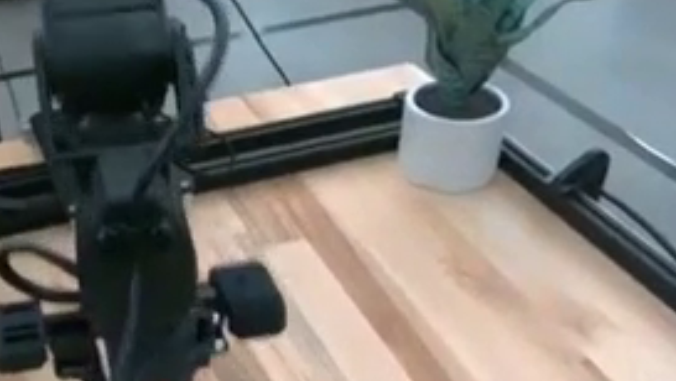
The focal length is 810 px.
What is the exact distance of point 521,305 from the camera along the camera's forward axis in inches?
26.52

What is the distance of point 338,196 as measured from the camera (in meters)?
0.796

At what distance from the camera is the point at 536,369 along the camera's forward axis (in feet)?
2.012

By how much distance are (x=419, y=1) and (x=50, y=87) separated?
1.406 feet

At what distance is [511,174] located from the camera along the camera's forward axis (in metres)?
0.838

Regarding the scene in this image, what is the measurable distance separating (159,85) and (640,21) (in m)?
3.424

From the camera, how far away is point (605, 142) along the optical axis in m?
2.702

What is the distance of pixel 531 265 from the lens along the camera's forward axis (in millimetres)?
719

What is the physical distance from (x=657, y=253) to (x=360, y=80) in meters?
0.408

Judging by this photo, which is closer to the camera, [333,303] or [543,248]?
[333,303]

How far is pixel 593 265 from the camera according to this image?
2.375 ft

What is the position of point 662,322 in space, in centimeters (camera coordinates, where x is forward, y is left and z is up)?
(66.7, -24.4, -10.5)

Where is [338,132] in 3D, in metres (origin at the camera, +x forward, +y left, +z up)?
(0.880, 0.004, 0.060)

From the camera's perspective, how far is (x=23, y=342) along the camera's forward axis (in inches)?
17.94

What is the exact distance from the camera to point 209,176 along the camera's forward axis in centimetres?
79.2

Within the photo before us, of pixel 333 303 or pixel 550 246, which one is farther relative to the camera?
pixel 550 246

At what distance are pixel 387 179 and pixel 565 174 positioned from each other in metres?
0.161

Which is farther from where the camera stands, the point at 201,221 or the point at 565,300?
the point at 201,221

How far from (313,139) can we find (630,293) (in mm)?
335

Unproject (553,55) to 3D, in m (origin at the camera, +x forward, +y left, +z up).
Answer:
(3.240, -0.763, 0.481)

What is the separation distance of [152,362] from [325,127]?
1.684ft
